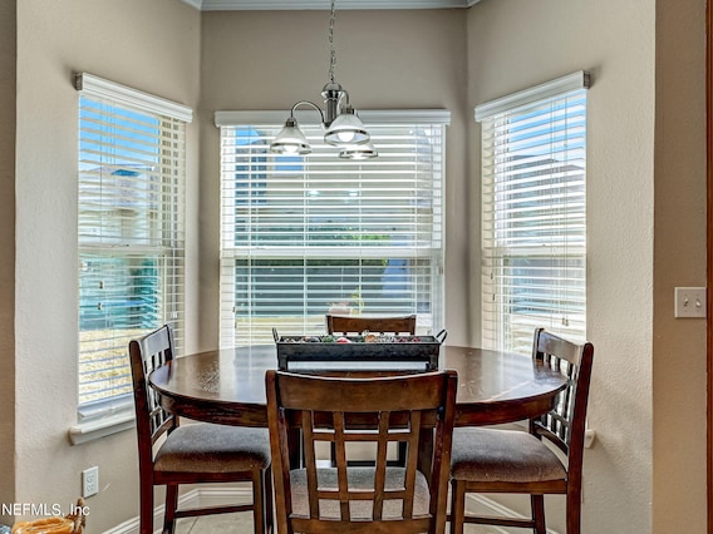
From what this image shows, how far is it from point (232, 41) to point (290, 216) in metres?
0.97

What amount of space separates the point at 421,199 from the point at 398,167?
21 cm

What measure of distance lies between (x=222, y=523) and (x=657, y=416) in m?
2.00

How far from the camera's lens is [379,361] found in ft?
5.80

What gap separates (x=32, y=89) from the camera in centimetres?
202

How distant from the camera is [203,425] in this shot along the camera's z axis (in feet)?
6.88

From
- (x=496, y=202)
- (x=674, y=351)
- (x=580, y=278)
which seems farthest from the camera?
(x=496, y=202)

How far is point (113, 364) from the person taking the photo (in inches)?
94.7

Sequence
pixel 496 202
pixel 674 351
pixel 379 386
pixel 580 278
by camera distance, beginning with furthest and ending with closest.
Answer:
pixel 496 202 > pixel 580 278 > pixel 674 351 > pixel 379 386

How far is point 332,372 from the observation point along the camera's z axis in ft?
5.53

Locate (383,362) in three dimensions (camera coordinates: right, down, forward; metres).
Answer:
(0.09, 0.32, 1.76)

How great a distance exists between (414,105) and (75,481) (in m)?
2.35

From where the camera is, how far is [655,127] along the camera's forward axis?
1937 mm

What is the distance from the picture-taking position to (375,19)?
2.82 m

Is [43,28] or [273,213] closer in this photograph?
[43,28]

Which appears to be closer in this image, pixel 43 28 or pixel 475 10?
pixel 43 28

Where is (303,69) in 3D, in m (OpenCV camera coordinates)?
(-0.28, -1.05, 2.81)

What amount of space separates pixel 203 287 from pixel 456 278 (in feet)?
4.39

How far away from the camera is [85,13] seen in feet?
7.35

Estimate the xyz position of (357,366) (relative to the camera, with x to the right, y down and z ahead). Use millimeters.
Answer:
(2, 325, 1736)

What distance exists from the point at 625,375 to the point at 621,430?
214 mm

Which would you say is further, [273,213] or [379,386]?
[273,213]

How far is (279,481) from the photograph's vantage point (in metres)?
1.35
